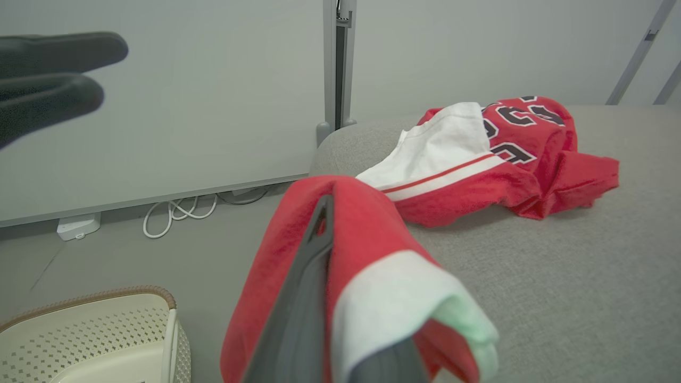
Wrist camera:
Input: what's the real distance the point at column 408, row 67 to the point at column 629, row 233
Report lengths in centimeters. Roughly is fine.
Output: 60 cm
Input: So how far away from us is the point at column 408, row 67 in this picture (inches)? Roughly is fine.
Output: 27 in
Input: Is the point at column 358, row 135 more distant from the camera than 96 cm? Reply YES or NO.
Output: NO
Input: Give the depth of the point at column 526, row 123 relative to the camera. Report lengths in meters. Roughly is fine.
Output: 0.24 m
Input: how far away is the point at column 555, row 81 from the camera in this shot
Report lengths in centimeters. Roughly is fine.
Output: 86 cm
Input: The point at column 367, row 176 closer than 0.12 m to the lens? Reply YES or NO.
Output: NO
